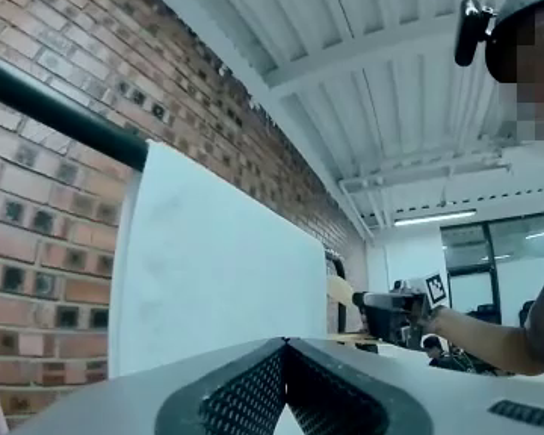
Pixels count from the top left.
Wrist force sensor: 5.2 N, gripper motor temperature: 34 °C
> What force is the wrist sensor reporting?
The wrist sensor is reporting a force of 5.2 N.
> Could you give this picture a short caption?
Gripper's view of a workspace beside a brick wall
> Is it point <165, 243> or the spot at <209, 284> that's closer to the camera?
point <165, 243>
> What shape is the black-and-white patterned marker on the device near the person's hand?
Roughly square
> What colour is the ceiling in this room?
The ceiling is white or pale grey.
